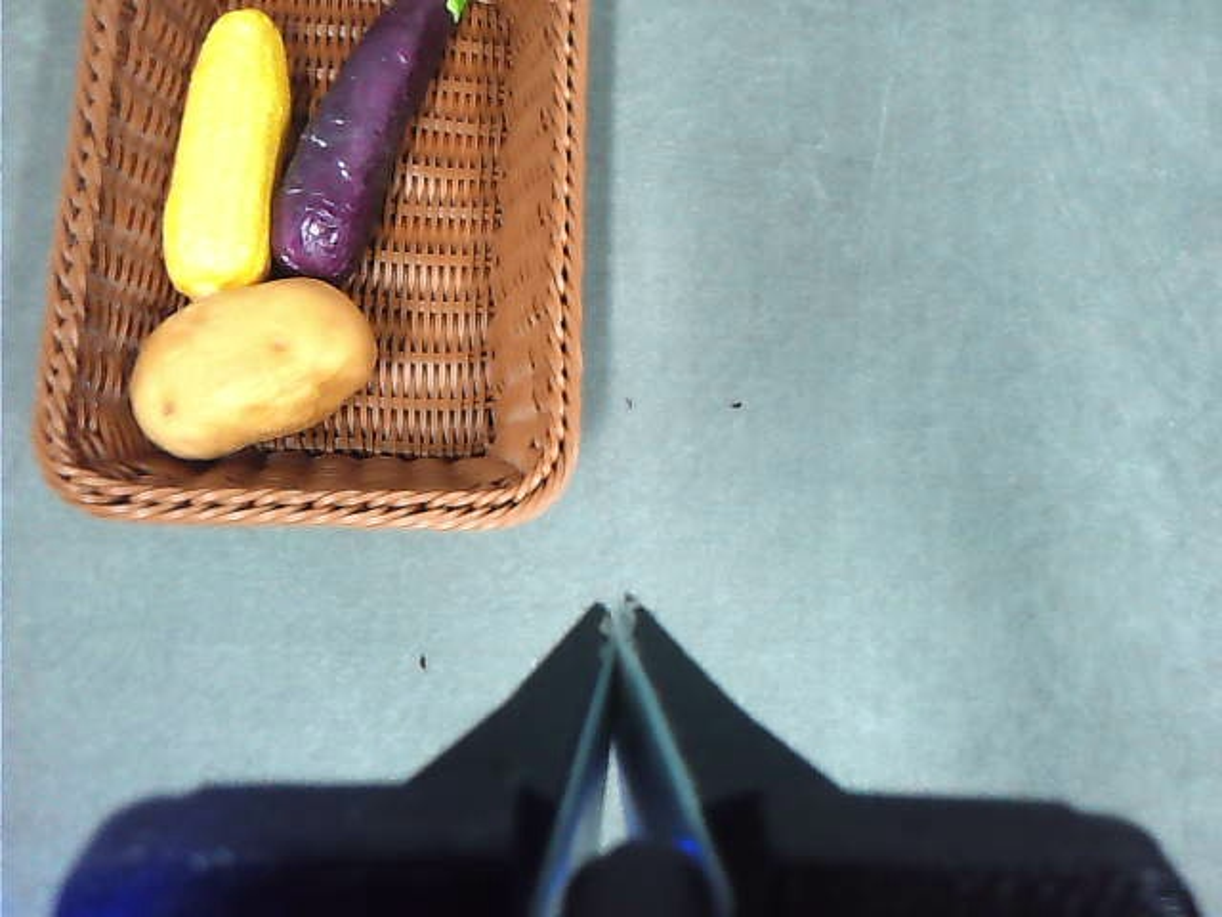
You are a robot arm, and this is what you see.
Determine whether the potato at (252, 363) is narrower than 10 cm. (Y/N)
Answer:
Y
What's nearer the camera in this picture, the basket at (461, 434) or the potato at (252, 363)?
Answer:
the potato
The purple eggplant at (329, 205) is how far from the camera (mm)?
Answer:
around 349 mm
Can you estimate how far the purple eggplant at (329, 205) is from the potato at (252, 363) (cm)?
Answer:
around 7.7 cm
